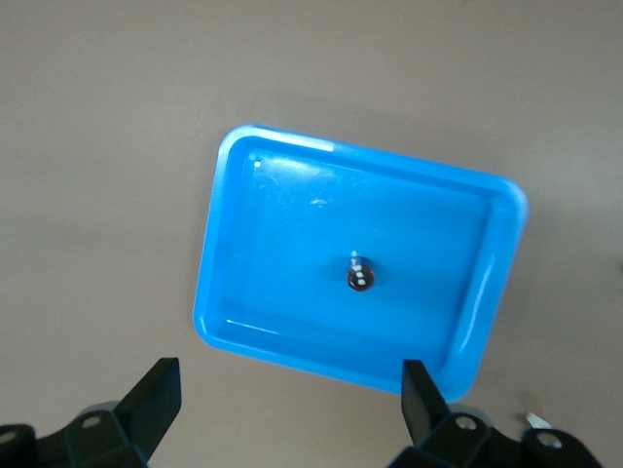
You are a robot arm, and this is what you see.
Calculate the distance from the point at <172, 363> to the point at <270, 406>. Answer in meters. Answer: 0.383 m
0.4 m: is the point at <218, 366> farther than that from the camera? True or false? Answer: True
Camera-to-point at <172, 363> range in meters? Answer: 0.147 m
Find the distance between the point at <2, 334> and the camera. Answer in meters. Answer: 0.512 m
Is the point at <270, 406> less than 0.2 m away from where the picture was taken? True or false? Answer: False
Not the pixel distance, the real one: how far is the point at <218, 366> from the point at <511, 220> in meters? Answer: 0.391 m
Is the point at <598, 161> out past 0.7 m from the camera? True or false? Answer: False
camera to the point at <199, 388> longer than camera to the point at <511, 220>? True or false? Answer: True
